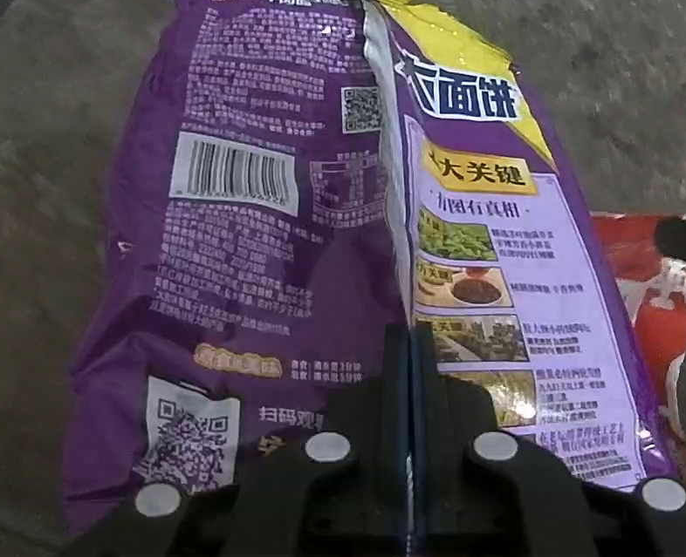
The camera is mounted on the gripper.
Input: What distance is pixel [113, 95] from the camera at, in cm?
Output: 68.3 cm from the camera.
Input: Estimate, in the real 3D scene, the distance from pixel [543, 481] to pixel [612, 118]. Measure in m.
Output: 0.768 m
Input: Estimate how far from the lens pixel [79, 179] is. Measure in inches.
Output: That's 25.2 in.
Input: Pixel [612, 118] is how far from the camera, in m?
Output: About 0.694 m from the camera.
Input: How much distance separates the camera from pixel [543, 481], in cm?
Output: Somewhere near 7.0 cm.
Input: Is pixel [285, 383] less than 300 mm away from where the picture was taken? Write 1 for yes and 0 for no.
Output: 1
